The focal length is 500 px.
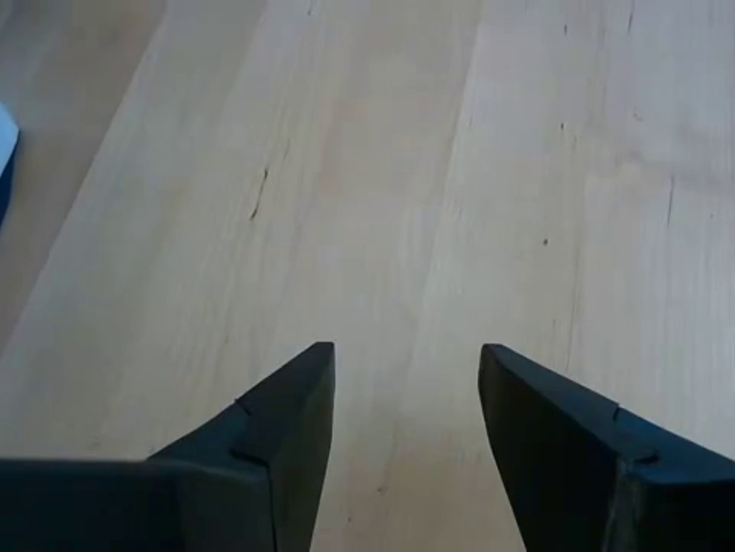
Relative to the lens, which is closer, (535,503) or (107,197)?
(535,503)

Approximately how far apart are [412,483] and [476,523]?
21 millimetres

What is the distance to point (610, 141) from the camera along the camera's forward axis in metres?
0.185

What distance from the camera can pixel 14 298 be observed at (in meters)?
0.178

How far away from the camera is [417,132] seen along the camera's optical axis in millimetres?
193

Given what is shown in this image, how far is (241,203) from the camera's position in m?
0.187

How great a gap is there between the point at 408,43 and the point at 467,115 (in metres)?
0.045

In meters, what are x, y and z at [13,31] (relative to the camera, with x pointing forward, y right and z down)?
(0.232, -0.172, -0.118)

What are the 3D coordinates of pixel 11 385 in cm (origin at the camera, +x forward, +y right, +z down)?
(16.5, -12.4, 3.8)

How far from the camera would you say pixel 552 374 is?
8.7 centimetres

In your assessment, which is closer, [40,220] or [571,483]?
[571,483]

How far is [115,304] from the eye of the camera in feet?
0.573

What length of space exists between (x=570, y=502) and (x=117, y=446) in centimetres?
14.2

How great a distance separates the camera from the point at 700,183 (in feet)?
0.580

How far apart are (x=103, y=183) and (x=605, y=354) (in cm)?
19.5

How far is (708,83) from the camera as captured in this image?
19.2 cm

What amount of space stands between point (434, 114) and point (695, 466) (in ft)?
0.535

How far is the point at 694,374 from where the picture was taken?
0.153 meters

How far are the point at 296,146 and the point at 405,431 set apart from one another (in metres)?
0.114

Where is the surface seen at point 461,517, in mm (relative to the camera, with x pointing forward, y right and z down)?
(143, 27, 69)

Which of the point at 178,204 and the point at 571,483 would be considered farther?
the point at 178,204
